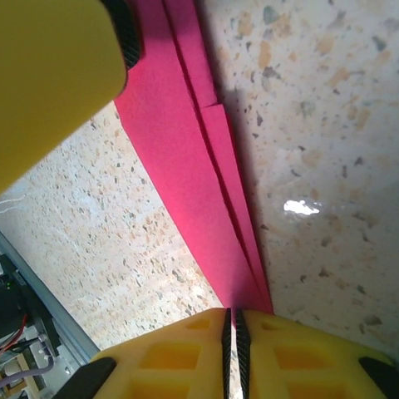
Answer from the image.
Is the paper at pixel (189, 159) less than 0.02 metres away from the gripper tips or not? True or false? false
